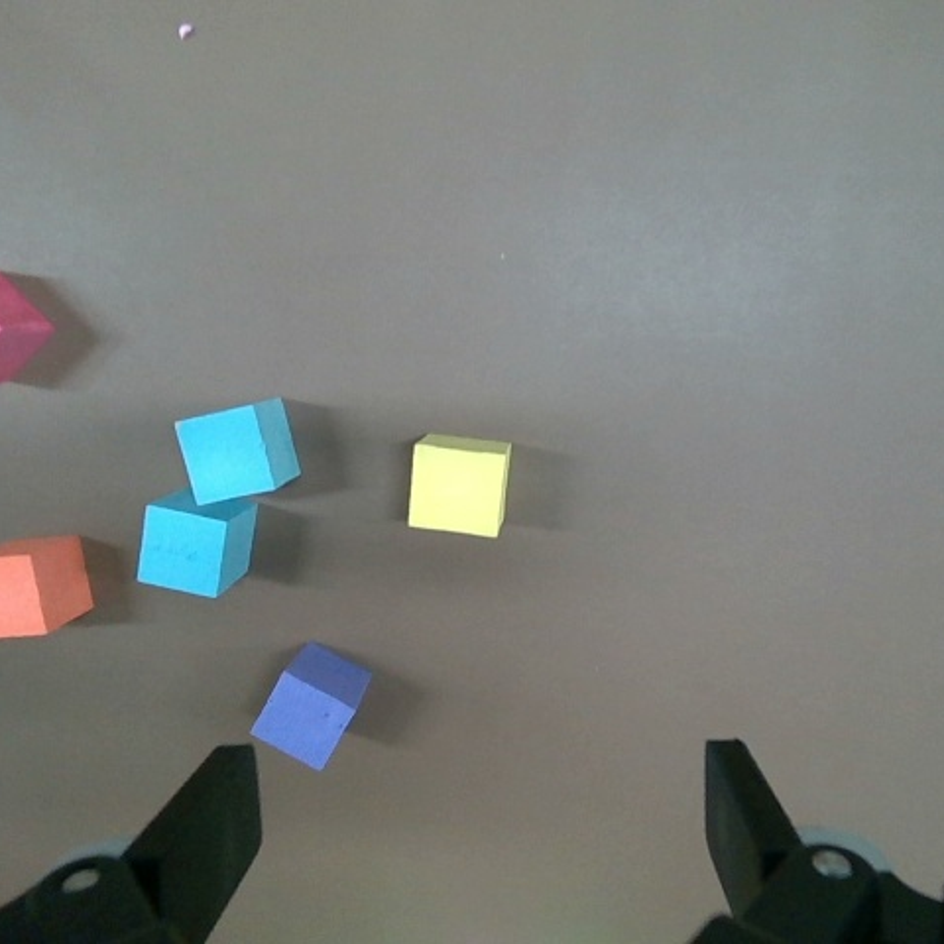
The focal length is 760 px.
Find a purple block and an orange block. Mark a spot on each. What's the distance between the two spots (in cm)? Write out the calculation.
Purple block: pixel (317, 697), depth ≈ 55.9 cm
Orange block: pixel (24, 589), depth ≈ 54.7 cm
Offset in the image plane ≈ 22.6 cm
Depth offset = 55.9 − 54.7 = 1.2 cm
Straight-line distance = √(offset in the image plane² + depth offset²) = √(22.6² + 1.2²) = 22.6 cm
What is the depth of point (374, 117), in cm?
53.9
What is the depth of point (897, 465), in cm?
57.2
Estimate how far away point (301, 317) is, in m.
0.57
